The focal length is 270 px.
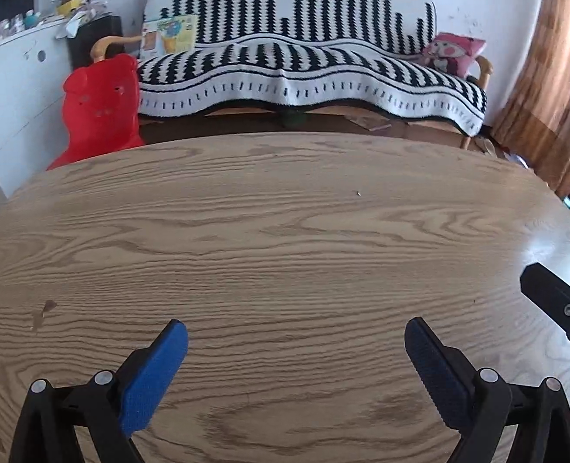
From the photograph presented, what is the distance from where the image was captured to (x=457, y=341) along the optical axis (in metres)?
0.175

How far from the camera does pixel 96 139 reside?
730 mm

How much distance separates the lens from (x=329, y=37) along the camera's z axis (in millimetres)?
1077

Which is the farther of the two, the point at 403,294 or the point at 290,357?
the point at 403,294

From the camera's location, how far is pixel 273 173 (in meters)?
0.317

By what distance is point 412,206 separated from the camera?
11.38 inches

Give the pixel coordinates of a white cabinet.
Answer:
(5,94)

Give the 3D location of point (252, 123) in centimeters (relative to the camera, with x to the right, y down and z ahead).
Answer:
(-18.3, -59.5, 139.5)

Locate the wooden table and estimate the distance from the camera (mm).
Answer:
(292, 233), 251 mm

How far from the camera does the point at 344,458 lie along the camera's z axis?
0.398 ft

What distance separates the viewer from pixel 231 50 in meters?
0.808

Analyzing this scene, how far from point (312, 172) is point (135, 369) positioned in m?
0.291

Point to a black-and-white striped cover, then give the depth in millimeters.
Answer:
[305,72], 785 millimeters

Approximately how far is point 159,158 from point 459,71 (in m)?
1.236

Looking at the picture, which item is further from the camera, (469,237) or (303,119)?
(303,119)

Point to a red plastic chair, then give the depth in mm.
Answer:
[102, 107], 700 mm

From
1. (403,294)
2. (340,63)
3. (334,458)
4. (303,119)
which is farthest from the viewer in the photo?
(303,119)

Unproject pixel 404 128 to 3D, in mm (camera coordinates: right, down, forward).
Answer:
(765, -678, 1532)

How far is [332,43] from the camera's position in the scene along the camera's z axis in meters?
1.090

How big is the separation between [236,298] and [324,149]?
24.9cm

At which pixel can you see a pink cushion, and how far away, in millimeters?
(454, 52), 832 millimeters

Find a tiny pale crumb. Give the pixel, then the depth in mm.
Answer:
(359, 194), 297 mm

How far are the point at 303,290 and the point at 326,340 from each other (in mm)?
45
